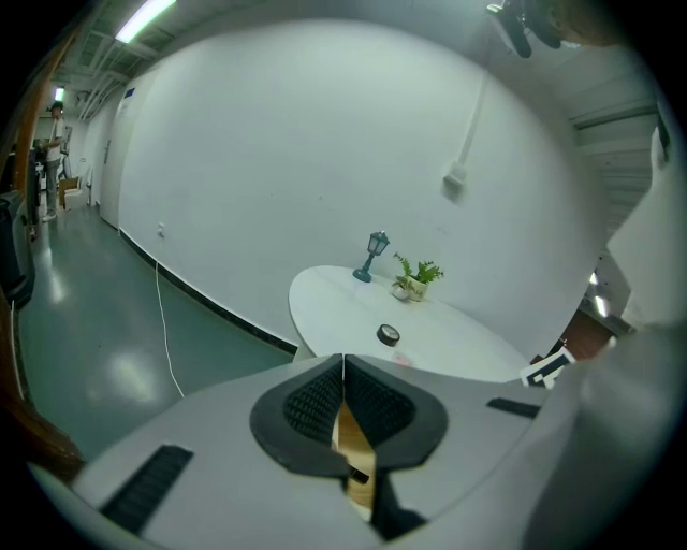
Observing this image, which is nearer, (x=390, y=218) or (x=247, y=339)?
(x=390, y=218)

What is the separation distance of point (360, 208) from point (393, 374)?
28.83 inches

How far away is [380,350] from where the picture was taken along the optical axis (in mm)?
289

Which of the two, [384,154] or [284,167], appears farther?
[284,167]

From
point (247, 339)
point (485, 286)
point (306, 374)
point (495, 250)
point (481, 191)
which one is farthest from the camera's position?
point (247, 339)

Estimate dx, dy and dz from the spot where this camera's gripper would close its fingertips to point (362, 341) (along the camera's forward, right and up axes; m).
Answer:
(0.187, 0.025, -0.075)

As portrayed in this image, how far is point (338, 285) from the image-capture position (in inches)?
19.12

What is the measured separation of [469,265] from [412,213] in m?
0.423

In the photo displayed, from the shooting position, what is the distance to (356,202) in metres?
0.707

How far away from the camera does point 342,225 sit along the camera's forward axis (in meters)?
0.745

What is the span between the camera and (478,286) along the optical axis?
0.761 m

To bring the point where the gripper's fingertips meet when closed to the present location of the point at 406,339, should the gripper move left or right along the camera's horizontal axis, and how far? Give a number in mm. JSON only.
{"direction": "right", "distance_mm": 136}

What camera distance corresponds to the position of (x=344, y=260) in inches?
31.27

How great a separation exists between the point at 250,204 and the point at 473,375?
3.706 ft

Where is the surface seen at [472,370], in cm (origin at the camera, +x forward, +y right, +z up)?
(32.4, 33.6, -25.2)

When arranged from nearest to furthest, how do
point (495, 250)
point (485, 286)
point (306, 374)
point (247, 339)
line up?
point (306, 374)
point (495, 250)
point (485, 286)
point (247, 339)

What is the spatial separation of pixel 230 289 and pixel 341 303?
0.909 m

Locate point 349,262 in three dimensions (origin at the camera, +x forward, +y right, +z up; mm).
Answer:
(795, 21, 58)

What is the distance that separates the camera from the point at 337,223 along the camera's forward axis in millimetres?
745

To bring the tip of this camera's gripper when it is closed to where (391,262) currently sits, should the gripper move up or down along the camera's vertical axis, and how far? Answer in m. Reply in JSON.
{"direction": "up", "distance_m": 0.111}

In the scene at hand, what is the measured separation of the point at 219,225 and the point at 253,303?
20.66 inches

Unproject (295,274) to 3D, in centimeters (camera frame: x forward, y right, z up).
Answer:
(84.3, -26.4, 0.0)

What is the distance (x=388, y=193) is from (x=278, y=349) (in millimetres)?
1165

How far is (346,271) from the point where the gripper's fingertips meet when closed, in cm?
52.1

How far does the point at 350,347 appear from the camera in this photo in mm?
268

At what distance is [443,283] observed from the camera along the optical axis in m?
0.778

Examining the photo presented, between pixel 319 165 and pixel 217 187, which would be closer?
pixel 319 165
